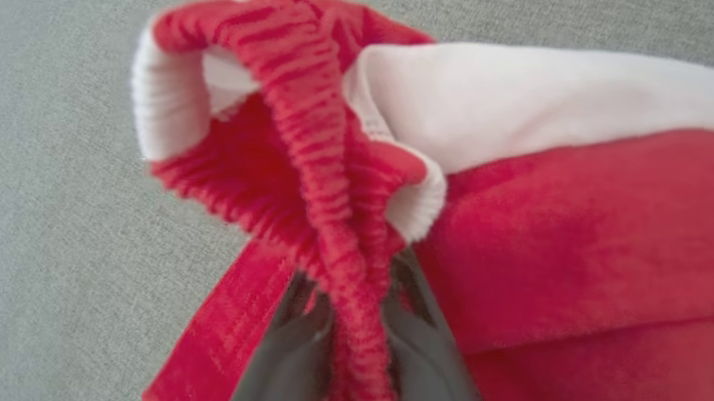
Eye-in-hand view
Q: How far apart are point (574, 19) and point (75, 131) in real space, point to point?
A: I get 25.8 cm.
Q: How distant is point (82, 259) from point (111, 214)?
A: Roughly 2.8 cm.
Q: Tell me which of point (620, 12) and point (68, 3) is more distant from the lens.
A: Point (68, 3), by depth.
